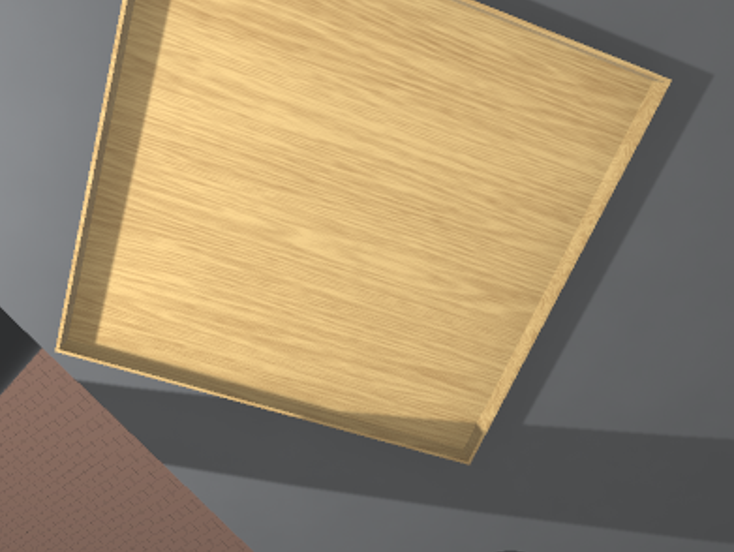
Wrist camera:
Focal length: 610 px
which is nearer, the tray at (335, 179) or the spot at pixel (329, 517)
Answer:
the tray at (335, 179)
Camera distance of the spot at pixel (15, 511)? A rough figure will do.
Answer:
1441 millimeters
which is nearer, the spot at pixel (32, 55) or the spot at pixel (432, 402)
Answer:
the spot at pixel (32, 55)
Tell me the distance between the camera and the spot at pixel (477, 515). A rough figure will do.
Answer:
492 millimeters
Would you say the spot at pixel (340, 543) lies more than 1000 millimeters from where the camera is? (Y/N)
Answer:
N
